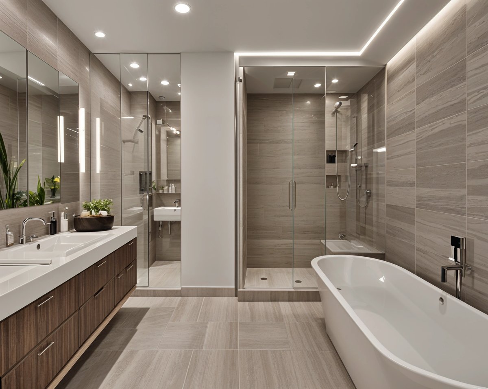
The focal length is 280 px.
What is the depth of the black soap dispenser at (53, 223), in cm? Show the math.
Opposite edges: (53, 211), (53, 234)
Physical span ≈ 20.3 cm
Apparent span = 234 − 211 = 23 px
Distance from the camera = focal length × physical span / apparent span = 280 × 20.3 / 23 = 247.1 cm
